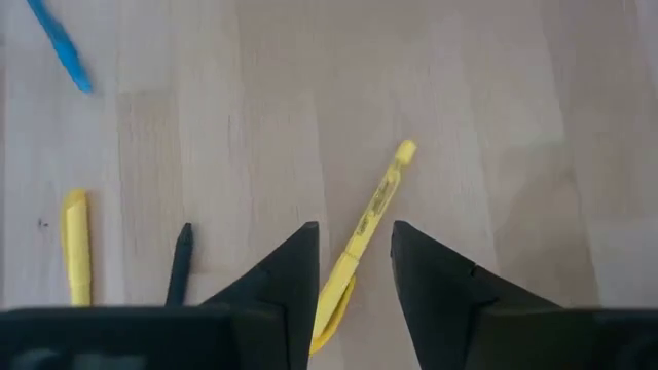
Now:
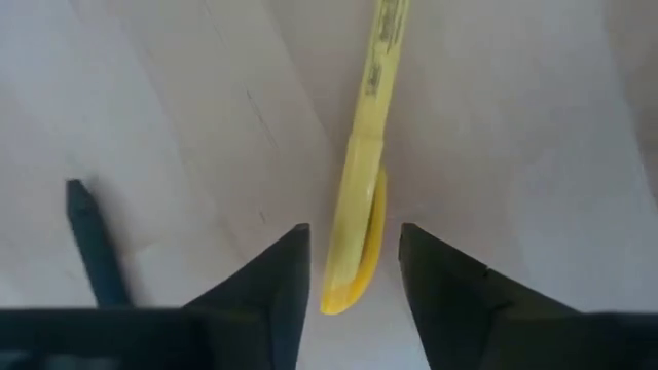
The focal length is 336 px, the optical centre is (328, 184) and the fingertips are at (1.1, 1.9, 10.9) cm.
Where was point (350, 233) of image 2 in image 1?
[323, 307]
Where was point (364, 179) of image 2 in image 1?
[341, 279]
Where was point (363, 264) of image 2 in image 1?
[326, 330]
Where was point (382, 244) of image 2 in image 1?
[340, 320]
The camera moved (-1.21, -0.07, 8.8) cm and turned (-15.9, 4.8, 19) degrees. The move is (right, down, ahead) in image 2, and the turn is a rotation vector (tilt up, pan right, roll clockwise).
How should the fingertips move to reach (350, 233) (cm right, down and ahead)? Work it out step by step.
Match in image 1: (323, 307)
Lens distortion: small
Without the rotation = (323, 307) rotated by (15.9, -4.8, -19) degrees = (319, 210)
Shift in x = 319 − 350 = -31 px
Pixels from centre = 319 − 328 = -9 px
Depth = (focal length × move right − pixels from centre × move ahead) ÷ shift = (336 × (-1.21) − (-9) × 8.8) ÷ (-31) = (-406.56 − (-79.2)) ÷ (-31) = -327.36 ÷ (-31) = 10.6 cm
Right of the camera = (x − centre x) × depth ÷ focal length = (350 − 328) × 10.6 ÷ 336 = 0.7 cm
Down from the camera = (y − centre y) × depth ÷ focal length = (233 − 184) × 10.6 ÷ 336 = 1.5 cm
Offset = (right, down, depth) − fingertips = (0.7, 1.5, 10.6) − (1.1, 1.9, 10.9) = (-0.4, -0.4, -0.3) cm
Would the fingertips close on that exact spot? yes
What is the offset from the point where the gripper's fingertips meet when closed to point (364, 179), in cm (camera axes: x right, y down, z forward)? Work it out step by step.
Match in image 1: (341, 279)
Lens distortion: small
Without the rotation = (341, 279) rotated by (15.9, -4.8, -19) degrees = (327, 180)
Shift in x = 327 − 364 = -37 px
Pixels from centre = 327 − 328 = -1 px
Depth = (focal length × move right − pixels from centre × move ahead) ÷ shift = (336 × (-1.21) − (-1) × 8.8) ÷ (-37) = (-406.56 − (-8.8)) ÷ (-37) = -397.76 ÷ (-37) = 10.8 cm
Right of the camera = (x − centre x) × depth ÷ focal length = (364 − 328) × 10.8 ÷ 336 = 1.2 cm
Down from the camera = (y − centre y) × depth ÷ focal length = (179 − 184) × 10.8 ÷ 336 = -0.2 cm
Offset = (right, down, depth) − fingertips = (1.2, -0.2, 10.8) − (1.1, 1.9, 10.9) = (0.1, -2.1, -0.1) cm
Would the fingertips close on that exact spot? no
